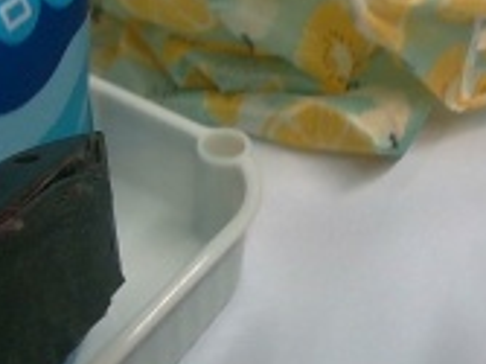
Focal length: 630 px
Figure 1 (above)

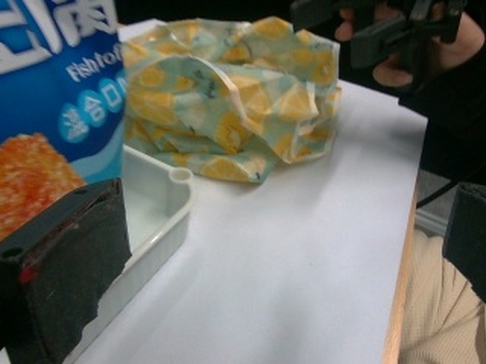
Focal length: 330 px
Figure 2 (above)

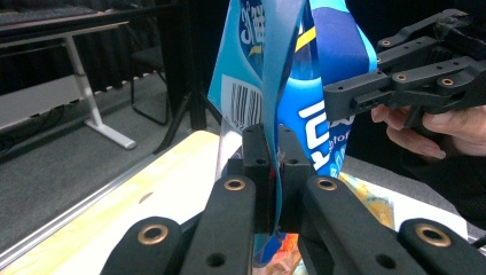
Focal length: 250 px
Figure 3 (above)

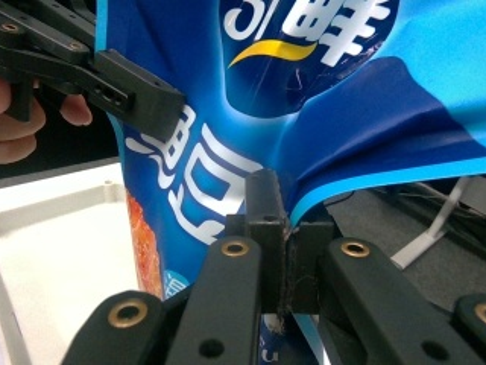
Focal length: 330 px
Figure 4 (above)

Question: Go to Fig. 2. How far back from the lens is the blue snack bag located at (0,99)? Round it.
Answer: 11cm

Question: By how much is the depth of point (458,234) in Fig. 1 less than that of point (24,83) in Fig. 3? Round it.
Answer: 138cm

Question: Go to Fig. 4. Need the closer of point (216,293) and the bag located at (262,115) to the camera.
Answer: point (216,293)

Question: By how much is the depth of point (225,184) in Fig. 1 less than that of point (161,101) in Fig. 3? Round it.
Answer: 187cm

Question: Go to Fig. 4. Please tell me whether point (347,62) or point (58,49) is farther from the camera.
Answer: point (58,49)

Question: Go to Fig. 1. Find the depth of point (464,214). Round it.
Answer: 23cm

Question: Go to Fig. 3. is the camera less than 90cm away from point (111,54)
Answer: no

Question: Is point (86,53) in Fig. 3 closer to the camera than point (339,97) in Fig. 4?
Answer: no

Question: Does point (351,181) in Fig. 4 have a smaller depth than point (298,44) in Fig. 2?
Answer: yes

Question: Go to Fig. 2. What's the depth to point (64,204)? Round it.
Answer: 8cm

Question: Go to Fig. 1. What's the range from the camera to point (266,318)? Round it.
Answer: 20cm

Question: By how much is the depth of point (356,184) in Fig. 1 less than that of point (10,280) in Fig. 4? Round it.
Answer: 15cm

